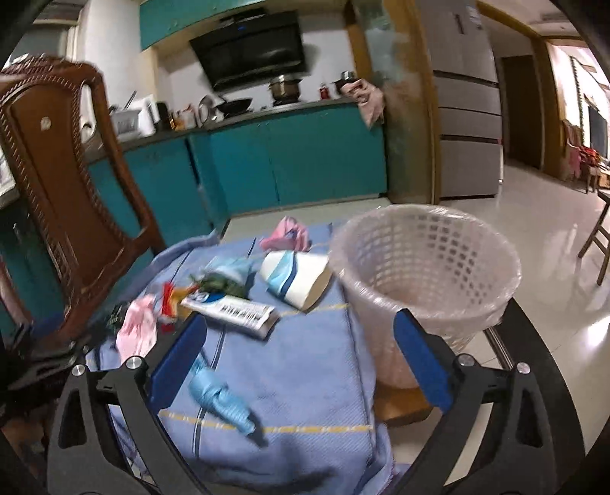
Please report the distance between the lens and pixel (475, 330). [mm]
207

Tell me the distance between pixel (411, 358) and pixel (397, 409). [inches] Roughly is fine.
14

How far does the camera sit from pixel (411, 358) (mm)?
81

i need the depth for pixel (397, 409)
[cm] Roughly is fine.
31

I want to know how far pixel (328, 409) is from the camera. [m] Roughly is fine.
0.17

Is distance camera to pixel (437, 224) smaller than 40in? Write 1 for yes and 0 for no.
1

